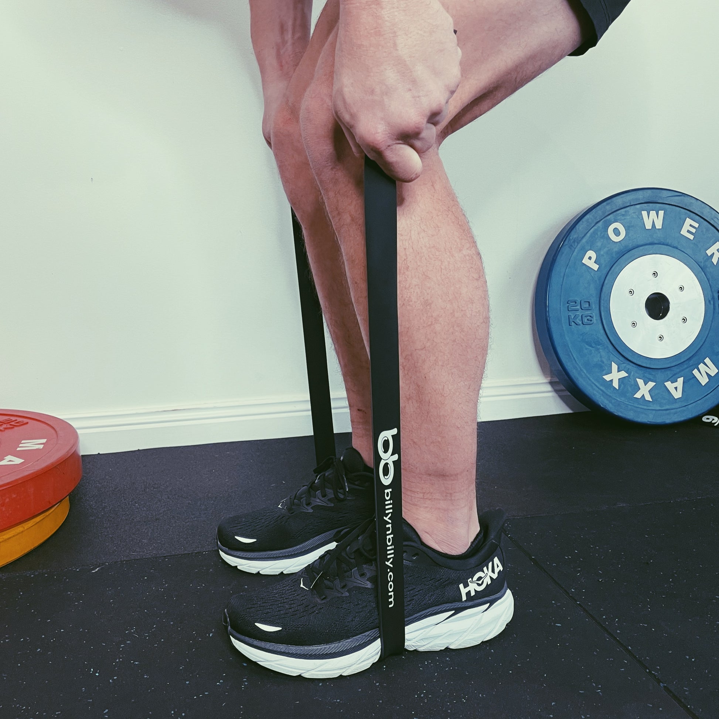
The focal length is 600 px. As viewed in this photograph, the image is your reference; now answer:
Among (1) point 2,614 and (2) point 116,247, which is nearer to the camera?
(1) point 2,614

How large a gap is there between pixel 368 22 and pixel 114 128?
3.55 ft

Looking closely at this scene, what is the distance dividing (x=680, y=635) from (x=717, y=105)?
1.64 metres

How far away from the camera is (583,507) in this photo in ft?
3.91

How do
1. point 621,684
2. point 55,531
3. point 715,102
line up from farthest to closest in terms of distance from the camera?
point 715,102 → point 55,531 → point 621,684

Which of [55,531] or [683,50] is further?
[683,50]

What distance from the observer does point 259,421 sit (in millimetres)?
1658

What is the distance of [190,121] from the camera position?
1491mm

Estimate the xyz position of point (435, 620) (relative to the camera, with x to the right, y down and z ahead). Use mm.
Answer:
(99, 338, 773)

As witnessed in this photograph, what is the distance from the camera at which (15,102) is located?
1.42 m

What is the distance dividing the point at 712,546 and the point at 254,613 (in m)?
0.78

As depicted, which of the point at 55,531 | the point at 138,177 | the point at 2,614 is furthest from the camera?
the point at 138,177

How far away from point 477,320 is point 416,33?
0.32 m

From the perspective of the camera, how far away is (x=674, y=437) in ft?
5.26

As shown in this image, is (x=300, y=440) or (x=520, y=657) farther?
(x=300, y=440)

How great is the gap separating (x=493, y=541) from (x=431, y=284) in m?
0.37

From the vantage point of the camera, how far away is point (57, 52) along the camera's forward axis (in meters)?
1.41

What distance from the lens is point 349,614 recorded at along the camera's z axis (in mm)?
756

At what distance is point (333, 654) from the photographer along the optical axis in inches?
28.8

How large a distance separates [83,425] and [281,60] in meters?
1.04

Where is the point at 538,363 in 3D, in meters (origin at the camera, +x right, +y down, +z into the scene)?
(0.55, 0.01, 1.82)

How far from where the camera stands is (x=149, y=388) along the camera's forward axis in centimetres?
160

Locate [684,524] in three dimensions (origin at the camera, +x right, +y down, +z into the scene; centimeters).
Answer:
(60, 31, 110)
